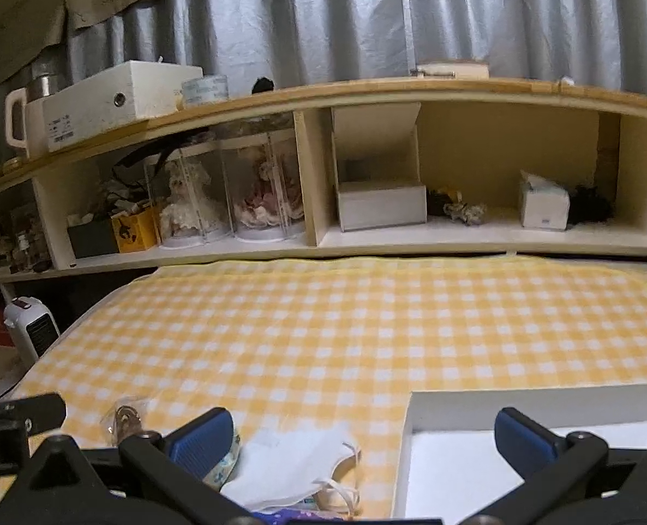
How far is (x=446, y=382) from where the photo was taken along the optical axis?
0.42m

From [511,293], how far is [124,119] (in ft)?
2.40

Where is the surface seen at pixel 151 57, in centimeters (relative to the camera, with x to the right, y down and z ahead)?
(-49.3, -58.5, 96.6)

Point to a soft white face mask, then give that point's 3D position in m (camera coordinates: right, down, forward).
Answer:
(298, 463), at (-0.026, 0.182, 0.338)

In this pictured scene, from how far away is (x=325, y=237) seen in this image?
2.544 feet

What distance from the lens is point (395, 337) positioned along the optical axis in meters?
0.51

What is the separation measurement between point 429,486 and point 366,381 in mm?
157

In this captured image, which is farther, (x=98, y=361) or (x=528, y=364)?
(x=98, y=361)

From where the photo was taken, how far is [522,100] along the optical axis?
56.4 cm

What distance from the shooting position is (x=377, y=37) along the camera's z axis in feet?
2.78

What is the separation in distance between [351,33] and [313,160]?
1.299 feet

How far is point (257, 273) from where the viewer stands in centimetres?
71.7

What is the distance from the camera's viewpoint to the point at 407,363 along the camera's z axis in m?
0.46

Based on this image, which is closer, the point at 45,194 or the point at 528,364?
the point at 528,364

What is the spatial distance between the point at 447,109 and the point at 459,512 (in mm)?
780

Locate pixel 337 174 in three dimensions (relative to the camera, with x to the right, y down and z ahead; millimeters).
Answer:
(26, -176, 802)

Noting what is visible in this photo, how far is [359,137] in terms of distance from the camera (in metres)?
0.78
